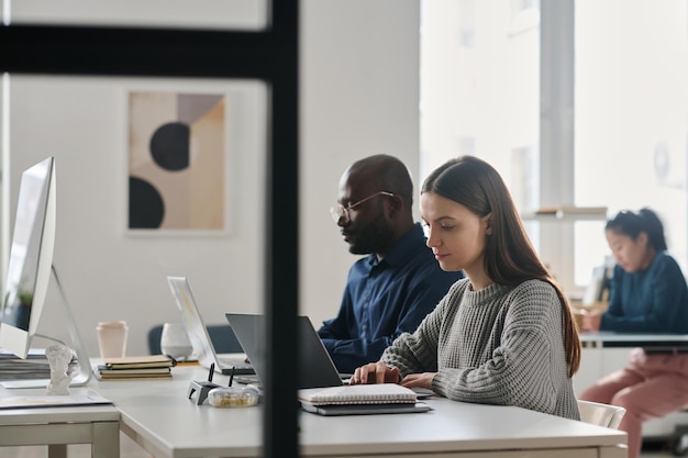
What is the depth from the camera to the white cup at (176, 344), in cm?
334.8
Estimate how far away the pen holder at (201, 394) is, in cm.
214.6
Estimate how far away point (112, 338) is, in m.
3.47
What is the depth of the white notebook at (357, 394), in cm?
198.2
